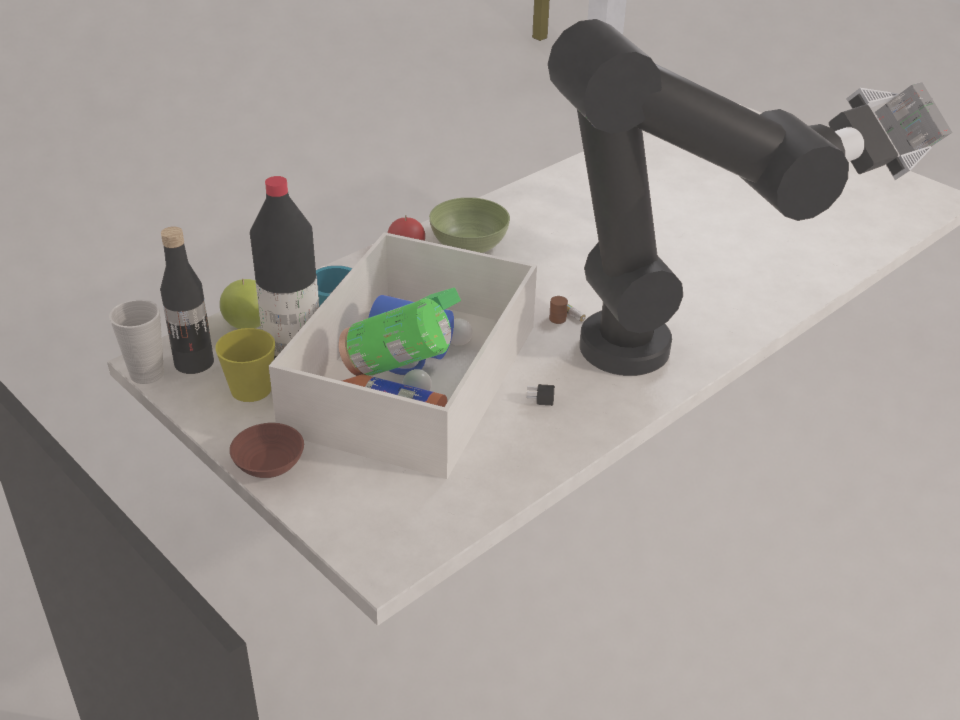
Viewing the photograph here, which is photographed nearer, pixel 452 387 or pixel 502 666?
pixel 452 387

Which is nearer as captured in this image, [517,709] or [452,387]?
[452,387]

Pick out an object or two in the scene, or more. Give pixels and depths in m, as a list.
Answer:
- bowl [267,449]: 1.526 m
- cup [139,339]: 1.584 m

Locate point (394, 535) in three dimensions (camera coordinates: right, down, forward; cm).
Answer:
(-11.0, 22.5, 140.8)

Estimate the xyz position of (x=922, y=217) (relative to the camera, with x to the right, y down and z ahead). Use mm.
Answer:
(842, -271, 2090)

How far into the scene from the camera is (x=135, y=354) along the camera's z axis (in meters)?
1.602

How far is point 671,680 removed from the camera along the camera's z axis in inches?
85.71

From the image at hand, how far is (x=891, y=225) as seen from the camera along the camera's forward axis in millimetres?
2064

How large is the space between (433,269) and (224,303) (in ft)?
1.096

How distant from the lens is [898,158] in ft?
5.226

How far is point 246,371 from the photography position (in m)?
1.567

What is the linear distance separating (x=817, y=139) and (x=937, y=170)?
281.4 cm

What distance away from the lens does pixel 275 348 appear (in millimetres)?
1630

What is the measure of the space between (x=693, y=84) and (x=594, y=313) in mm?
441

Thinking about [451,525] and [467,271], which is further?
[467,271]

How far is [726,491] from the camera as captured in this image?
2607mm

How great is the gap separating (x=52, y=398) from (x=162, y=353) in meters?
1.346

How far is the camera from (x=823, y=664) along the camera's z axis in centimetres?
221.5
